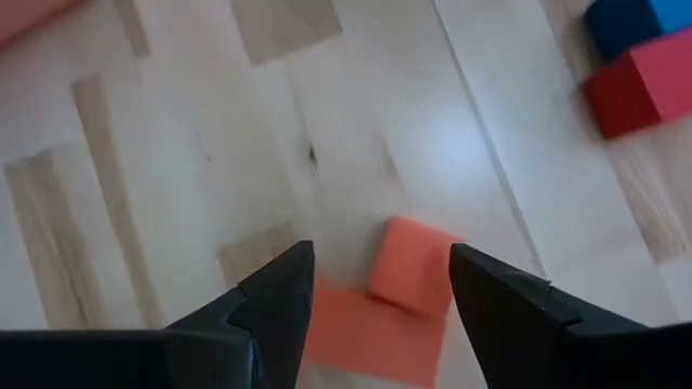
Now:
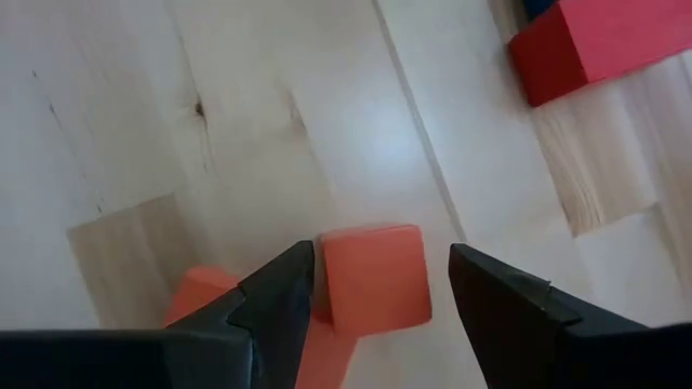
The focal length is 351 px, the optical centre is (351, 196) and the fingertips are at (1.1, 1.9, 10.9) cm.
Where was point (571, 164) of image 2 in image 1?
[651, 193]
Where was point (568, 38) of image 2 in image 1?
[639, 81]
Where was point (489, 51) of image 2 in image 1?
[561, 91]
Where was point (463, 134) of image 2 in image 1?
[537, 165]
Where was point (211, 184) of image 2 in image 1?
[319, 215]
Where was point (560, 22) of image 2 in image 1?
[631, 67]
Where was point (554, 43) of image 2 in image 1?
[625, 86]
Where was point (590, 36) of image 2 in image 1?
[662, 79]
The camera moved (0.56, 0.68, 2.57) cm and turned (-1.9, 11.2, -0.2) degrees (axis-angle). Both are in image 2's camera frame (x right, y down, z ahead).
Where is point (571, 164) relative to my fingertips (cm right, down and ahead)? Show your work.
Match in image 1: (651, 193)
Lens distortion: small
Without the rotation = (651, 193) rotated by (1.9, -11.2, 0.2) degrees = (548, 183)
Disparity in x = 548 - 571 = -23 px
Pixels from centre = 548 - 351 = 197 px
Depth = (focal length * move right - pixels from centre * move ahead) / disparity = (351 * 0.56 - 197 * 2.57) / (-23) = (196.56 - 506.29) / (-23) = -309.73 / (-23) = 13.5 cm
Right of the camera = (x - centre x) * depth / focal length = (571 - 351) * 13.5 / 351 = 8.5 cm
Down from the camera = (y - centre y) * depth / focal length = (164 - 196) * 13.5 / 351 = -1.2 cm
Offset = (right, down, depth) - fingertips = (8.5, -1.2, 13.5) - (1.1, 1.9, 10.9) = (7.4, -3.1, 2.6) cm
Would closing now pinch that exact spot? no
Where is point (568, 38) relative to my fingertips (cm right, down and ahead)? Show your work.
Match in image 1: (639, 81)
Lens distortion: small
Without the rotation = (639, 81) rotated by (1.9, -11.2, 0.2) degrees = (542, 84)
Disparity in y = 84 - 38 = 46 px
Pixels from centre = 84 - 196 = -112 px
Depth = (focal length * move down - pixels from centre * move ahead) / disparity = (351 * 0.68 - (-112) * 2.57) / 46 = (238.68 - (-287.84)) / 46 = 526.52 / 46 = 11.4 cm
Right of the camera ~ 7.1 cm
Down from the camera ~ -5.3 cm
Offset = (right, down, depth) - fingertips = (7.1, -5.3, 11.4) - (1.1, 1.9, 10.9) = (6.0, -7.2, 0.5) cm
Would closing now pinch that exact spot? no
